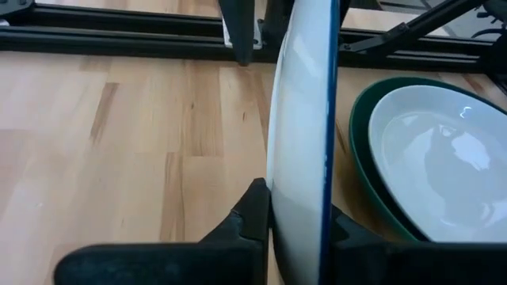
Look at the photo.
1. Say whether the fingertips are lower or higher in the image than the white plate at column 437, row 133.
lower
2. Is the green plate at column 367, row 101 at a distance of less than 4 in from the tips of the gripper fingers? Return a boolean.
false
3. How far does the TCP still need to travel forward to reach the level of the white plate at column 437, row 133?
~19.3 cm
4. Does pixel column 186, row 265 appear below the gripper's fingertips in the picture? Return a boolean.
true
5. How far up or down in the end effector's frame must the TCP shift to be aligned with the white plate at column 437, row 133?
down: 3.5 cm
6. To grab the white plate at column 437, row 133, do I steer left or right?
right
